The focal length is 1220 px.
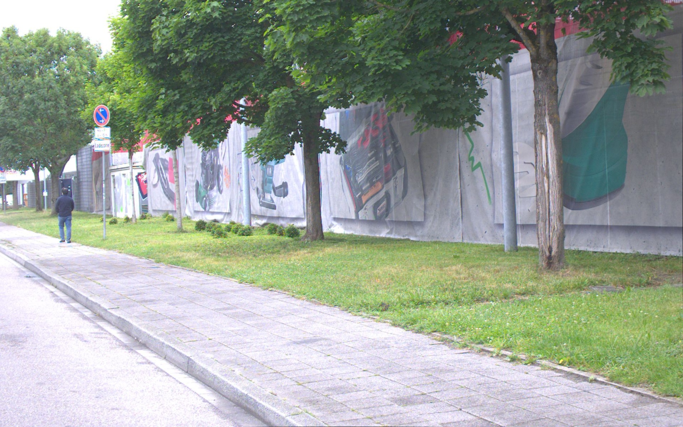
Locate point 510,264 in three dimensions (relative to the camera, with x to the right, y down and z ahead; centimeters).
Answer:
(238, 76, 1698)

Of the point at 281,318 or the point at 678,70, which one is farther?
the point at 678,70

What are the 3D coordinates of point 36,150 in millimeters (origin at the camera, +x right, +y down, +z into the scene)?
(-18617, -3607, 75074)

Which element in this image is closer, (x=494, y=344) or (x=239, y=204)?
(x=494, y=344)

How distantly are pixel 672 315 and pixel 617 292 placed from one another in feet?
9.68

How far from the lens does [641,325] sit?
10296 millimetres

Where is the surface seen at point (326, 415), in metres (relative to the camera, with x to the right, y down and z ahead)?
(-0.09, 1.35, 8.05)

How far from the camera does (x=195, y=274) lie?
20.5m

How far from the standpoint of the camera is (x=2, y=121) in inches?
2496

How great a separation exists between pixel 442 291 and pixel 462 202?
360 inches

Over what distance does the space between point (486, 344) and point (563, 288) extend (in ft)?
12.7

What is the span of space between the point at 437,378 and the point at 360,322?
3.55 m

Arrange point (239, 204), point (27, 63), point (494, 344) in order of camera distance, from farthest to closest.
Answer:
point (27, 63), point (239, 204), point (494, 344)

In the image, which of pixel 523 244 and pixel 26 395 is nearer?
pixel 26 395

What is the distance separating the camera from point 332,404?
332 inches

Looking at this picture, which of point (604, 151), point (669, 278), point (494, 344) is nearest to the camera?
point (494, 344)

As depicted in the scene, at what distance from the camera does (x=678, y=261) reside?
16.5m

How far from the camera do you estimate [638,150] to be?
56.8 ft

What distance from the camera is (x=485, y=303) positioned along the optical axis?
44.0ft

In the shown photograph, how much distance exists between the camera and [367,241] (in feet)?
81.9

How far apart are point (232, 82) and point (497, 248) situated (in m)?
6.48

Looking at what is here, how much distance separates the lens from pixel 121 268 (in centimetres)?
2340

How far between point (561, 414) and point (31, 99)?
2325 inches
